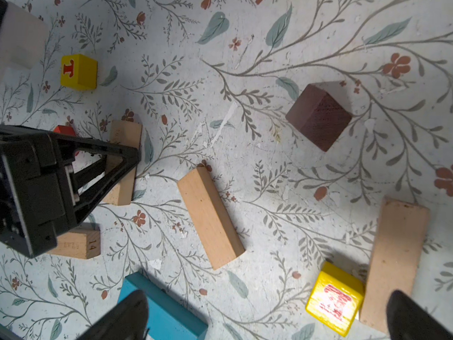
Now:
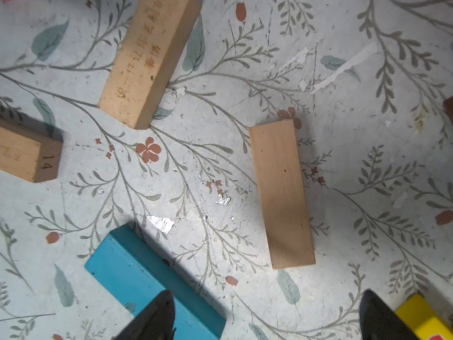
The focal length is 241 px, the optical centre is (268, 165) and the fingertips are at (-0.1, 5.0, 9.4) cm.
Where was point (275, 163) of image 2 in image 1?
[194, 197]
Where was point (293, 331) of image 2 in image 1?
[252, 321]
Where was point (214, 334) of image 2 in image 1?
[195, 334]
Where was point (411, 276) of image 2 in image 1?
[316, 248]
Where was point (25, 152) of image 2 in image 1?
[80, 242]
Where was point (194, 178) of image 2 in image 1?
[165, 226]
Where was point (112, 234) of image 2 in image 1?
[127, 278]
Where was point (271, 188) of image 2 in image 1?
[197, 215]
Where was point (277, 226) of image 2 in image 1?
[207, 239]
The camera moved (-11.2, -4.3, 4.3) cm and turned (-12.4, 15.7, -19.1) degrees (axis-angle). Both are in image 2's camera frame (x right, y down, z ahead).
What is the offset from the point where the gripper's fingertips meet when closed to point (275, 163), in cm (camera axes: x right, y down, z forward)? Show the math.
Same point in image 1: (194, 197)
Lens distortion: small
With the camera's turn undone = (194, 197) rotated by (12.4, -15.7, 19.1) degrees = (115, 104)
Disparity in x = 115 - 275 = -160 px
Pixels from centre = 115 - 268 = -153 px
Depth = (focal length * move right - pixels from centre * move ahead) / disparity = (241 * (-11.2) - (-153) * 4.3) / (-160) = (-2699.2 - (-657.9)) / (-160) = -2041.3 / (-160) = 12.8 cm
Right of the camera = (x - centre x) * depth / focal length = (275 - 268) * 12.8 / 241 = 0.4 cm
Down from the camera = (y - centre y) * depth / focal length = (163 - 165) * 12.8 / 241 = -0.1 cm
Offset = (right, down, depth) - fingertips = (0.4, -0.1, 12.8) - (-0.1, 5.0, 9.4) = (0.5, -5.1, 3.4) cm
Would closing now pinch that exact spot? no
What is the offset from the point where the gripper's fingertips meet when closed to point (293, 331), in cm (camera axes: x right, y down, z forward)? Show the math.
Same point in image 1: (252, 321)
Lens distortion: small
With the camera's turn undone = (252, 321) rotated by (12.4, -15.7, 19.1) degrees = (147, 241)
Disparity in x = 147 - 293 = -146 px
Pixels from centre = 147 - 268 = -121 px
Depth = (focal length * move right - pixels from centre * move ahead) / disparity = (241 * (-11.2) - (-121) * 4.3) / (-146) = (-2699.2 - (-520.3)) / (-146) = -2178.9 / (-146) = 14.9 cm
Right of the camera: about 1.6 cm
Down from the camera: about 9.6 cm
Offset = (right, down, depth) - fingertips = (1.6, 9.6, 14.9) - (-0.1, 5.0, 9.4) = (1.7, 4.6, 5.5) cm
Would closing now pinch that exact spot? no
